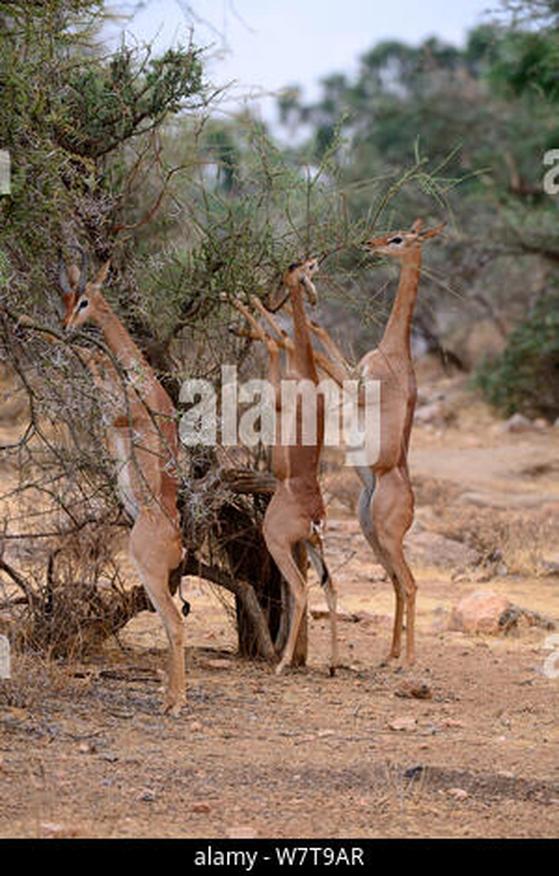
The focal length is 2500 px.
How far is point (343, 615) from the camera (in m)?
19.000
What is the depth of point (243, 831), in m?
8.566
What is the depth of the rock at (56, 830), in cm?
835.9
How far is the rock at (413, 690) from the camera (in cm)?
1376.6
